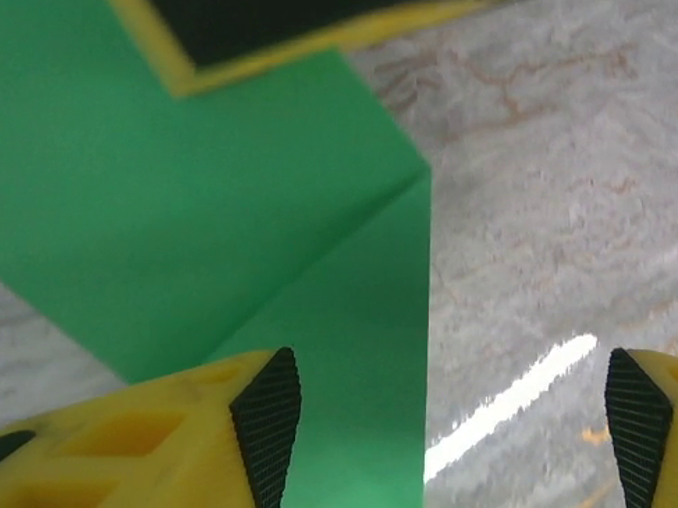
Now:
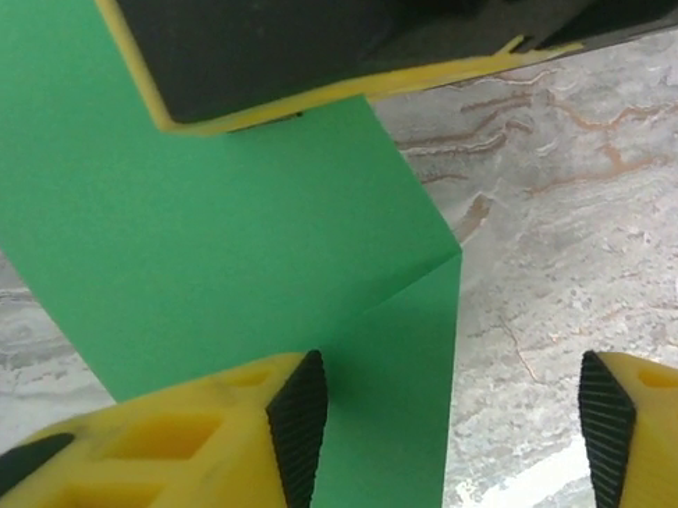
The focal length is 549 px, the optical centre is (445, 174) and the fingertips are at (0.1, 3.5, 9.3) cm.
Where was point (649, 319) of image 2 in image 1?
[550, 244]
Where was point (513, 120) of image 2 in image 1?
[422, 77]
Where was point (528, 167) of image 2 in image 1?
[439, 119]
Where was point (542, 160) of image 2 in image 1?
[451, 112]
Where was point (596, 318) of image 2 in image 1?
[506, 247]
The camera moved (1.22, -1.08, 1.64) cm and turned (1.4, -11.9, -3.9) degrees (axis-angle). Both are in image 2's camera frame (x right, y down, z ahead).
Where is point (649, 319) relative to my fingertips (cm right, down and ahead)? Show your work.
In image 1: (550, 244)
Lens distortion: small
With the camera's turn undone = (550, 244) rotated by (-1.4, 11.9, 3.9) degrees = (670, 274)
Shift in y = 274 - 319 = -45 px
Pixels from centre = 274 - 174 = 100 px
Depth = (focal length × move down - pixels from centre × move ahead) / shift = (549 × (-1.08) - 100 × 1.64) / (-45) = (-592.92 - 164) / (-45) = -756.92 / (-45) = 16.8 cm
Right of the camera = (x - centre x) × depth / focal length = (649 - 445) × 16.8 / 549 = 6.2 cm
Down from the camera = (y - centre y) × depth / focal length = (319 - 174) × 16.8 / 549 = 4.4 cm
Offset = (right, down, depth) - fingertips = (6.2, 4.4, 16.8) - (0.1, 3.5, 9.3) = (6.1, 0.9, 7.5) cm
Between the fingers? no
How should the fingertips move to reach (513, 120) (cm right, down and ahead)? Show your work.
In image 1: (422, 77)
Lens distortion: small
With the camera's turn undone = (422, 77) rotated by (-1.4, 11.9, 3.9) degrees = (543, 92)
Shift in x = 543 - 513 = 30 px
Pixels from centre = 543 - 445 = 98 px
Depth = (focal length × move right - pixels from centre × move ahead) / shift = (549 × 1.22 - 98 × 1.64) / 30 = (669.78 - 160.72) / 30 = 509.06 / 30 = 17.0 cm
Right of the camera = (x - centre x) × depth / focal length = (513 - 445) × 17.0 / 549 = 2.1 cm
Down from the camera = (y - centre y) × depth / focal length = (120 - 174) × 17.0 / 549 = -1.7 cm
Offset = (right, down, depth) - fingertips = (2.1, -1.7, 17.0) - (0.1, 3.5, 9.3) = (2.0, -5.2, 7.7) cm
Between the fingers? no
